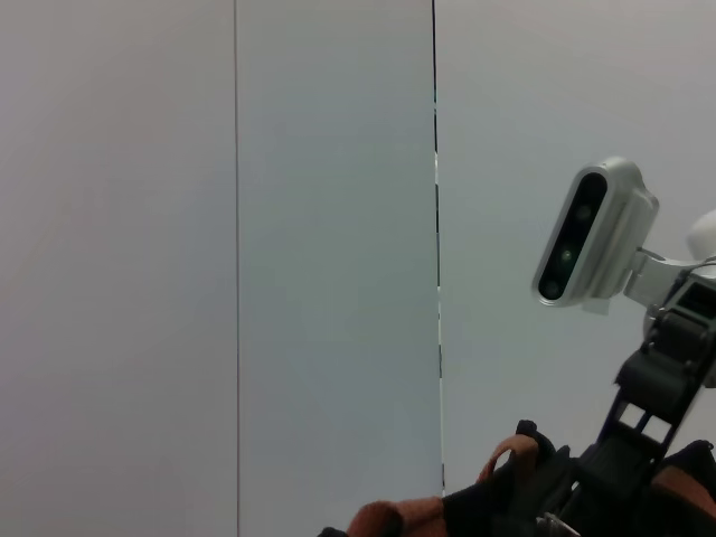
[request] What's the range from the camera to the spot at pixel [144, 472] (cm)? Number only.
[reply] 54.4
[request] Estimate the distance from the camera to the spot at pixel [715, 170]. (Unit: cm) Number only.
[reply] 75.0
[request] how far away is the spot at pixel [463, 220] from the camera in this shot
(Unit: cm) Number only.
[reply] 88.5
[request] closer to camera: the spot at pixel [345, 448] or the spot at pixel [181, 144]?
[reply] spot at pixel [181, 144]
[request] I'd like the distance from the camera to the spot at pixel [320, 176]. (Unit: cm) Number only.
[reply] 70.0
[request] Taking 39 centimeters as the threshold, is the spot at pixel [553, 111] beyond it from the camera?
[reply] Yes
[request] How far off is the spot at pixel [715, 170] from the spot at pixel [553, 111] (cm)? Number only.
[reply] 18.9
